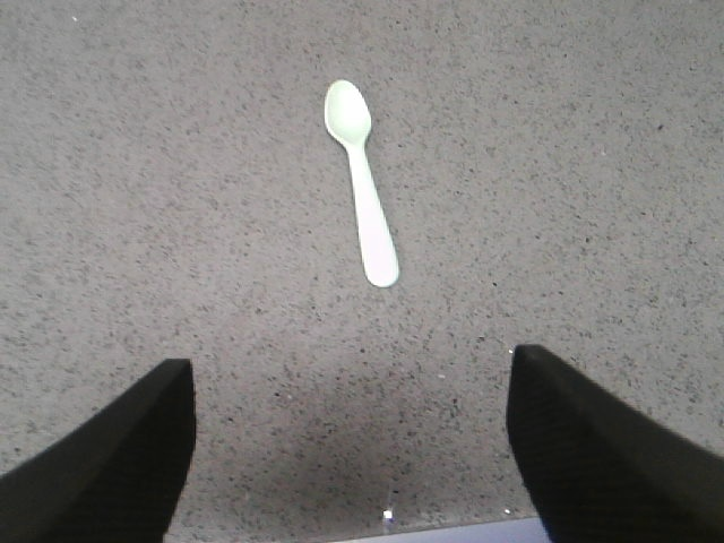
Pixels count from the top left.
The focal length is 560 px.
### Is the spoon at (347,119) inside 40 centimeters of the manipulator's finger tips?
Yes

